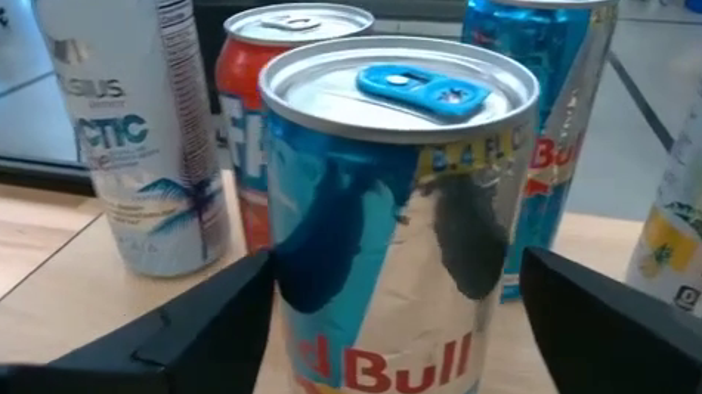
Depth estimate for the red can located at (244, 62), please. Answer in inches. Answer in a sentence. The depth is 6.5 in.
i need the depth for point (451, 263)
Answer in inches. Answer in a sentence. The camera is 3.5 in from point (451, 263).
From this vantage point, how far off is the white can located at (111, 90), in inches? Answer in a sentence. I'd estimate 7.2 in.
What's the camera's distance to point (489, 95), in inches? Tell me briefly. About 3.5 in.
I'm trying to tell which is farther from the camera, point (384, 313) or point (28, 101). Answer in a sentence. That would be point (28, 101).
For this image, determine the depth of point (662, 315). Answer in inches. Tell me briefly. Roughly 2.8 in from the viewpoint.
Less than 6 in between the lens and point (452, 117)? Yes
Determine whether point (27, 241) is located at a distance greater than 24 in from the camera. No
